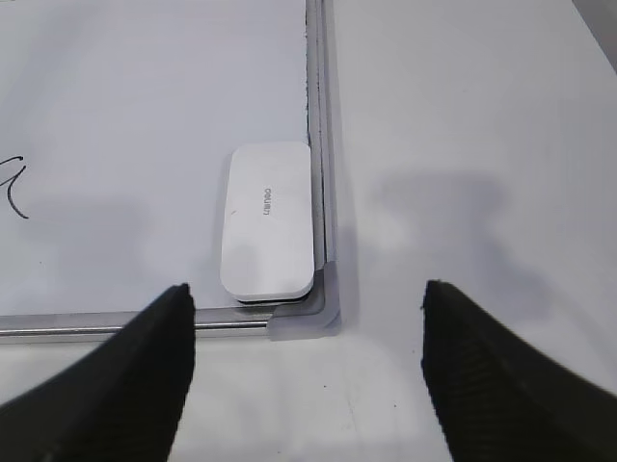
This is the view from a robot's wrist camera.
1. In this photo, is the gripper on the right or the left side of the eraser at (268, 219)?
Right
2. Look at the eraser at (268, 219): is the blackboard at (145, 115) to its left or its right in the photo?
Left
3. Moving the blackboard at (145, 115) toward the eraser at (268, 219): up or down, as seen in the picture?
Down
